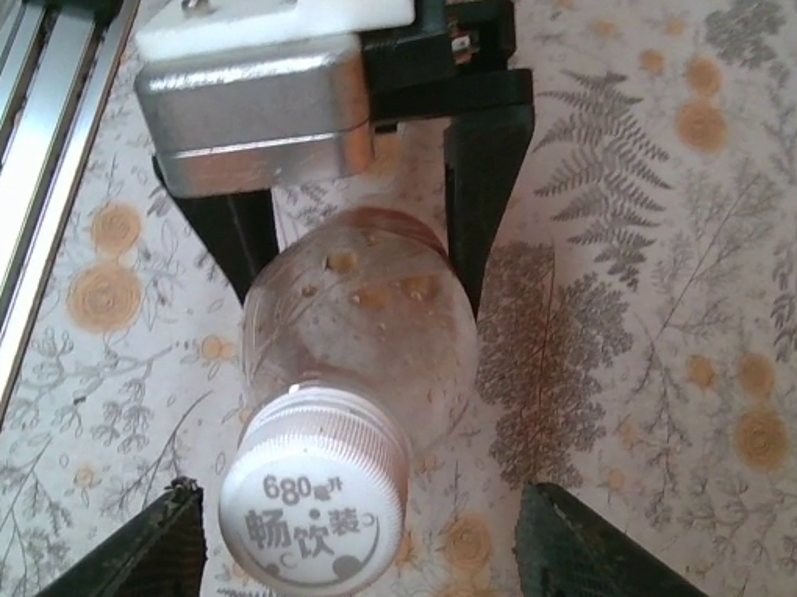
The side-to-side move that centers the gripper on the white cap seen at (318, 514) is 7 mm to the left.
